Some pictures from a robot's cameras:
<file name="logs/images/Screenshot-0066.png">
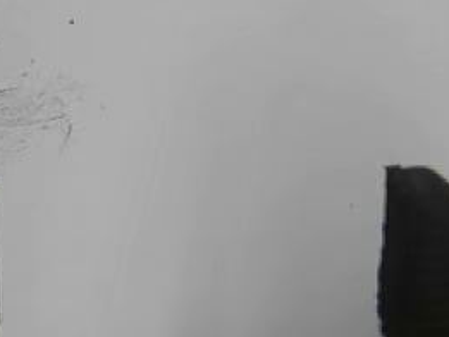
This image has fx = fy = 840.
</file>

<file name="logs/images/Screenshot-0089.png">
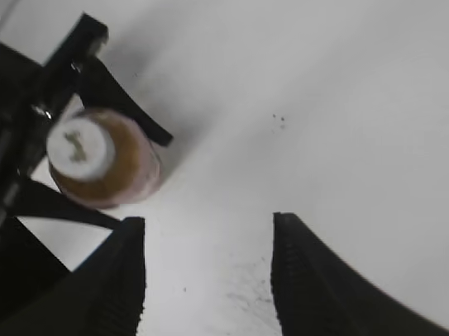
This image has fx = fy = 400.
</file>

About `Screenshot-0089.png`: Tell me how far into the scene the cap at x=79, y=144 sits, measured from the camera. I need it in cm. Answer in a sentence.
From where the picture was taken, the cap at x=79, y=144 is about 22.3 cm away.
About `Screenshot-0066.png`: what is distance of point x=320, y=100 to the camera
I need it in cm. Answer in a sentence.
Point x=320, y=100 appears at a camera distance of 40.4 cm.
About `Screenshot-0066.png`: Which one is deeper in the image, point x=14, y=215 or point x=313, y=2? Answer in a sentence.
Comparing point x=14, y=215 and point x=313, y=2, the more distant object is point x=313, y=2.
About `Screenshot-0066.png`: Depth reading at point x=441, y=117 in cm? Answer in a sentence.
The z-distance from the camera to point x=441, y=117 is 40.0 cm.
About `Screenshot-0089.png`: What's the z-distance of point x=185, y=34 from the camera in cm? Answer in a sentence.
The range from the camera to point x=185, y=34 is 41.7 cm.
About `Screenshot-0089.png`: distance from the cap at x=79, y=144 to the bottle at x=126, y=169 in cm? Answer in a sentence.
Measured in 3D, the distance from the cap at x=79, y=144 to the bottle at x=126, y=169 is 3.5 cm.
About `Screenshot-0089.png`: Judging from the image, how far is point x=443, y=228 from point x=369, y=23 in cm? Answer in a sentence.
The real-world distance between point x=443, y=228 and point x=369, y=23 is approximately 22.7 cm.
